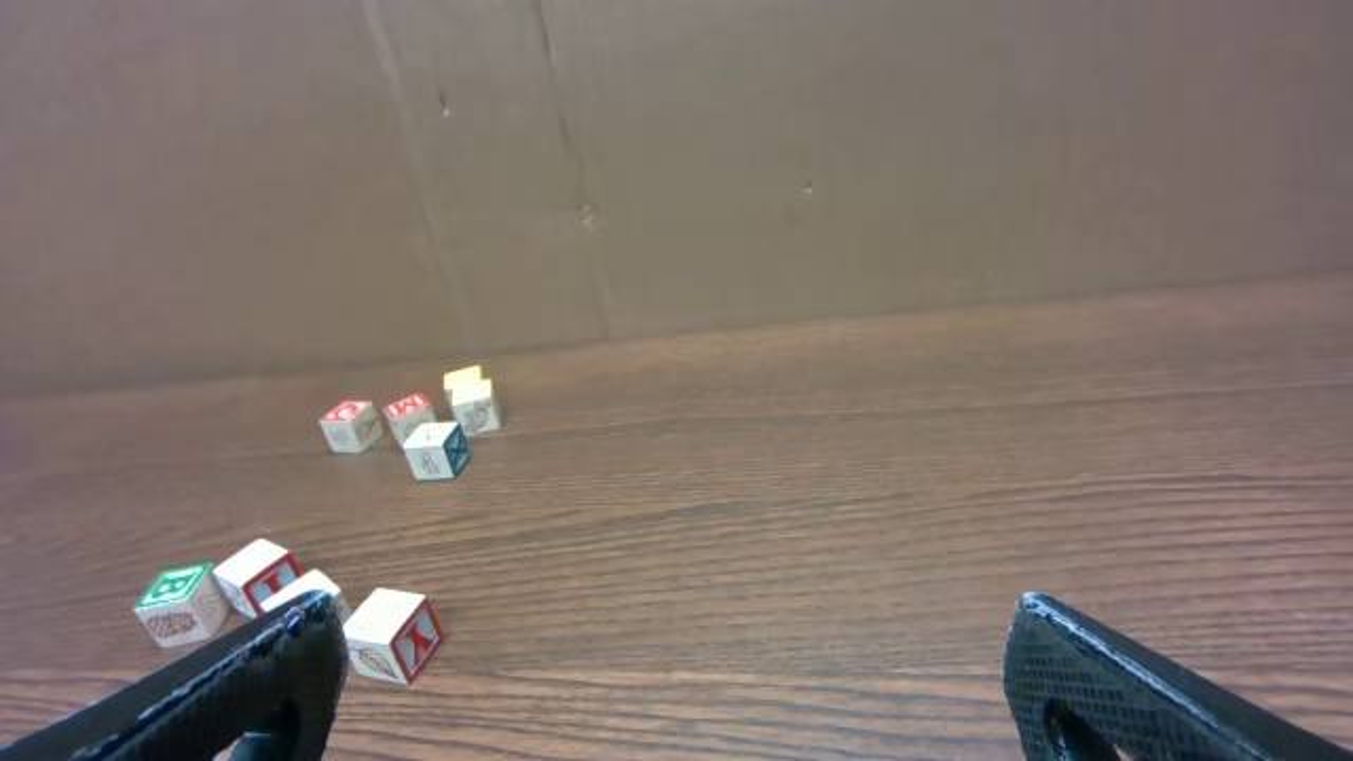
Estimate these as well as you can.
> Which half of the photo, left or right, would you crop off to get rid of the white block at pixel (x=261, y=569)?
Left.
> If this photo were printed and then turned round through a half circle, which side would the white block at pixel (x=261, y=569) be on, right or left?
Right.
